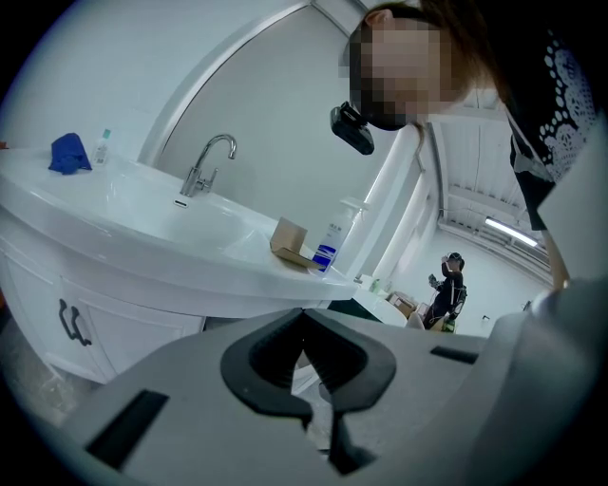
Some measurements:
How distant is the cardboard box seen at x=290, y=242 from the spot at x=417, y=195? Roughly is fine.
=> 2538 mm
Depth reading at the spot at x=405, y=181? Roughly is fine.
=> 1723 mm
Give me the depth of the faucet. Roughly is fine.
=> 427 mm
